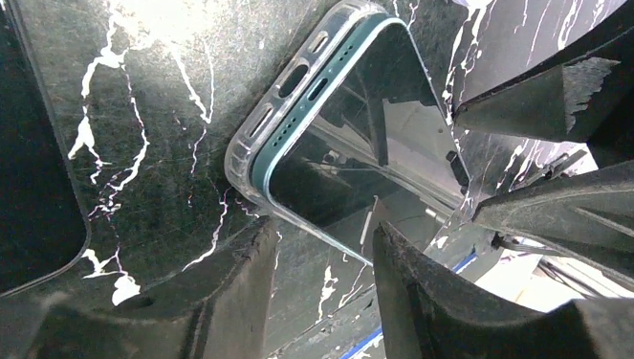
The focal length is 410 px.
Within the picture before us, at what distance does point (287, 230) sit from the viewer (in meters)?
0.173

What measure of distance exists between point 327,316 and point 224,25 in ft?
0.599

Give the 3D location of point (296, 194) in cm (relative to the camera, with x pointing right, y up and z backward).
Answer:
(-0.6, -0.5, -13.3)

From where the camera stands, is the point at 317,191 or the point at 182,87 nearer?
the point at 182,87

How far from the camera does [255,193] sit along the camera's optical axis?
5.13 inches

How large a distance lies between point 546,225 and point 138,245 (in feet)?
0.517

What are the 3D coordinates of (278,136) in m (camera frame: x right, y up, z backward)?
(-0.011, 0.013, -0.121)

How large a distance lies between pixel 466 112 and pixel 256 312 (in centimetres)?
15.9

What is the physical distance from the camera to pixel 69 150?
98 mm

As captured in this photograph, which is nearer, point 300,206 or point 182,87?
point 182,87

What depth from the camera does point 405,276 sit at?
0.090 metres

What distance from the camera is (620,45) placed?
0.179m

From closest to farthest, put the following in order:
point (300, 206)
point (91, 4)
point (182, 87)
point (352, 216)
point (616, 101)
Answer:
point (91, 4) → point (182, 87) → point (300, 206) → point (352, 216) → point (616, 101)

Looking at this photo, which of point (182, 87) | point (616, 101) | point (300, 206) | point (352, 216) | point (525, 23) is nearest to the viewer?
point (182, 87)

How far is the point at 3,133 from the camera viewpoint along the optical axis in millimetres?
86

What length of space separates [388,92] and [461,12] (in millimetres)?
72

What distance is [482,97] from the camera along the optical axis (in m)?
0.210

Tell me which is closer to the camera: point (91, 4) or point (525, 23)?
point (91, 4)

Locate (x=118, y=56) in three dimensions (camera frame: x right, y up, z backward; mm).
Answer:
(-45, 28, -95)

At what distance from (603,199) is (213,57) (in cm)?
15.1

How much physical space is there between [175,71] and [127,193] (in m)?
0.036

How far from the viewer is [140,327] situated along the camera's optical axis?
4.4cm

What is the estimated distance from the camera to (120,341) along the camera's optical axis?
1.76 inches
